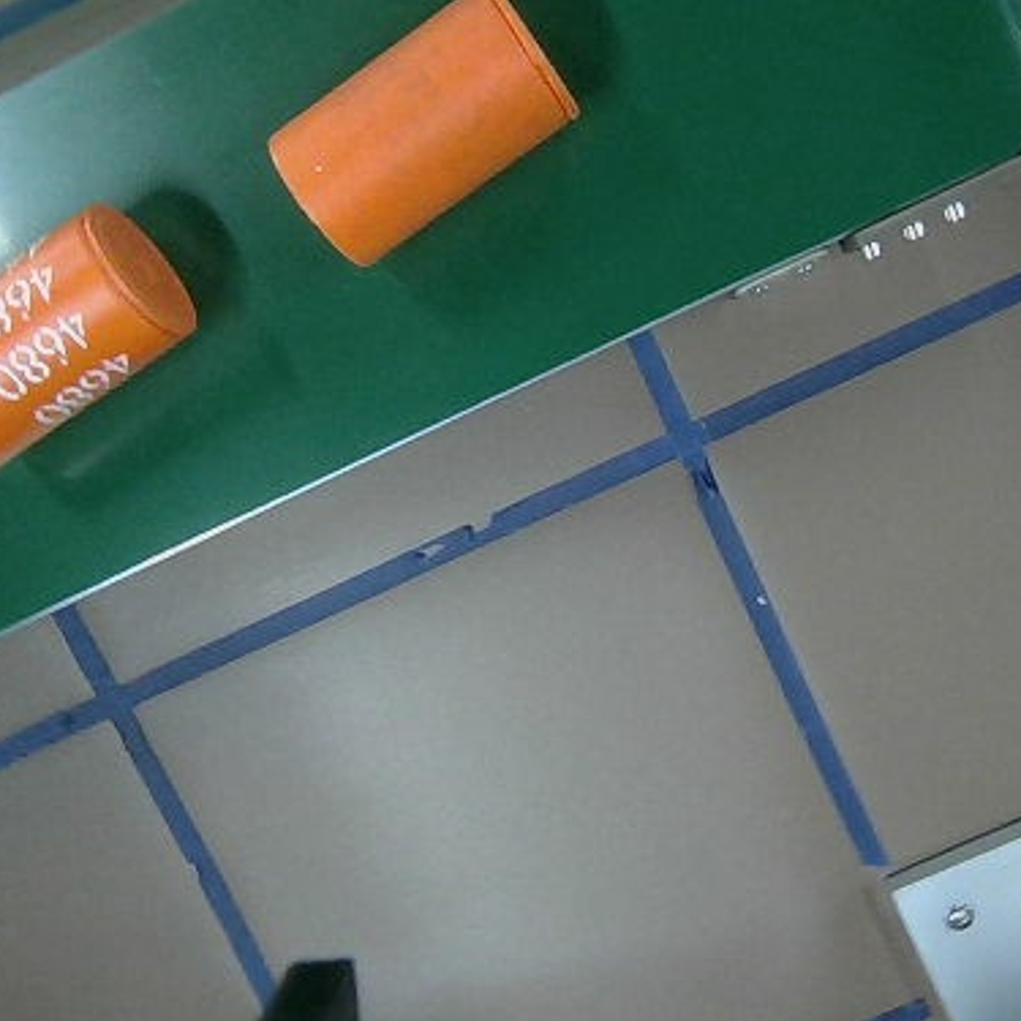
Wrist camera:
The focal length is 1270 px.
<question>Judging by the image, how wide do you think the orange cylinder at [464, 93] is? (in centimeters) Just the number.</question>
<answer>4.4</answer>
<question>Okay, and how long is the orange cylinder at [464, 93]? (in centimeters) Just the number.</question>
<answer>8.1</answer>
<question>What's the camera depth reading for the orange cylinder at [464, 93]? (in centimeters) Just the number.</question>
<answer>35.8</answer>
